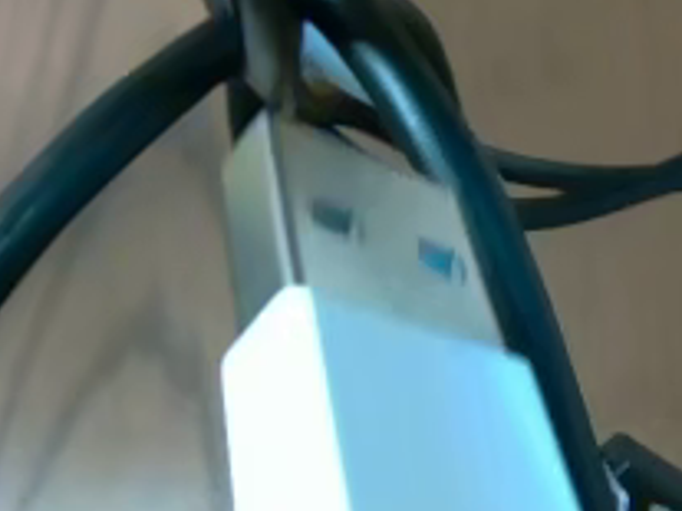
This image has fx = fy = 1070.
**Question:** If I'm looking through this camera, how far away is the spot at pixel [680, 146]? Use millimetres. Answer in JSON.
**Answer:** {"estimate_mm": 382}

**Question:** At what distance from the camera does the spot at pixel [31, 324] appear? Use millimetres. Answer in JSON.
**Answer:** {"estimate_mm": 410}

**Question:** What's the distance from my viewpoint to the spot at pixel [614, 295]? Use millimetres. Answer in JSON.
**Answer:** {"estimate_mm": 361}

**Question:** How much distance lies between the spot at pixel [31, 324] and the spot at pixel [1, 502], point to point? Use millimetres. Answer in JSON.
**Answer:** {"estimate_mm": 63}

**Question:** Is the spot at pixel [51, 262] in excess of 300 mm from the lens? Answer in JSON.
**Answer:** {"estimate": true}

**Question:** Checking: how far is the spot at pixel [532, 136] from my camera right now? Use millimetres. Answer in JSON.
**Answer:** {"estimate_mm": 399}

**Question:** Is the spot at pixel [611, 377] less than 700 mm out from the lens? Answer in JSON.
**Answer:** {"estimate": true}

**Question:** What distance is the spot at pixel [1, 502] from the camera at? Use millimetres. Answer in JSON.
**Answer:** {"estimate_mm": 379}

